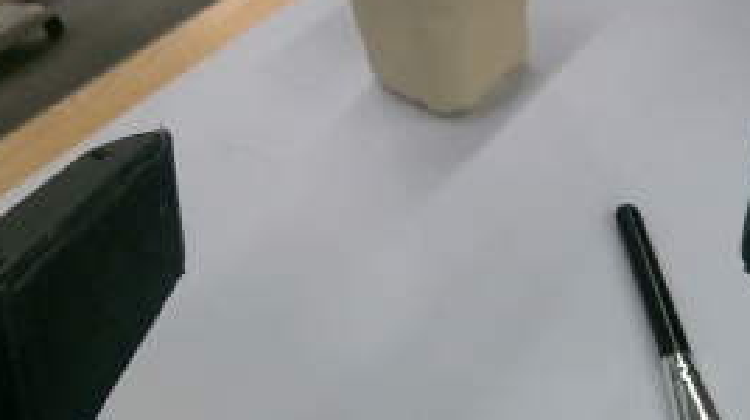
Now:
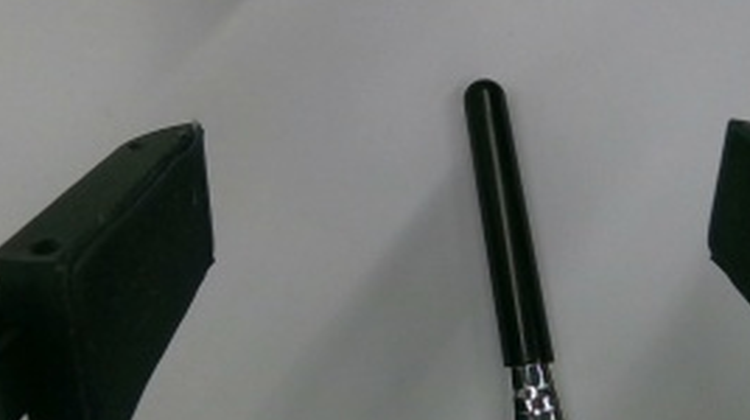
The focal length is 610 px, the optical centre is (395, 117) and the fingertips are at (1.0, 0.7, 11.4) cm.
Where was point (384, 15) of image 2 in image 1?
[556, 172]
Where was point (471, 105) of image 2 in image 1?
[620, 219]
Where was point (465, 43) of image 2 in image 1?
[610, 187]
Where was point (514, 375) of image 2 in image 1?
[669, 362]
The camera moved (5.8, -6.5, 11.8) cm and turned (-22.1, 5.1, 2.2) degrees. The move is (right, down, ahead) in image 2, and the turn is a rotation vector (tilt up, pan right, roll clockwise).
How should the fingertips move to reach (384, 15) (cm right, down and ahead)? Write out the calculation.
Same point in image 1: (556, 172)
Lens distortion: small
Corrected for the turn = (556, 172) rotated by (22.1, -5.1, -2.2) degrees = (501, -73)
Shift in x = 501 - 384 = 117 px
Pixels from centre = 501 - 395 = 106 px
Depth = (focal length · move right - pixels from centre · move ahead) / shift = (610 · 5.8 - 106 · 11.8) / 117 = (3538 - 1250.8) / 117 = 2287.2 / 117 = 19.5 cm
Right of the camera = (x - centre x) · depth / focal length = (384 - 395) · 19.5 / 610 = -0.4 cm
Down from the camera = (y - centre y) · depth / focal length = (15 - 117) · 19.5 / 610 = -3.3 cm
From the fingertips = (right, down, depth) - fingertips = (-0.4, -3.3, 19.5) - (1.0, 0.7, 11.4) = (-1.4, -4.0, 8.1) cm
Is that point where the fingertips would close? no
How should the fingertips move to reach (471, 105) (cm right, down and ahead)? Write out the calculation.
Same point in image 1: (620, 219)
Lens distortion: small
Corrected for the turn = (620, 219) rotated by (22.1, -5.1, -2.2) degrees = (561, -27)
Shift in y = -27 - 105 = -132 px
Pixels from centre = -27 - 117 = -144 px
Depth = (focal length · move down - pixels from centre · move ahead) / shift = (610 · (-6.5) - (-144) · 11.8) / (-132) = (-3965 - (-1699.2)) / (-132) = -2265.8 / (-132) = 17.2 cm
Right of the camera = (x - centre x) · depth / focal length = (471 - 395) · 17.2 / 610 = 2.1 cm
Down from the camera = (y - centre y) · depth / focal length = (105 - 117) · 17.2 / 610 = -0.3 cm
From the fingertips = (right, down, depth) - fingertips = (2.1, -0.3, 17.2) - (1.0, 0.7, 11.4) = (1.1, -1.0, 5.8) cm
Is that point where the fingertips would close? no
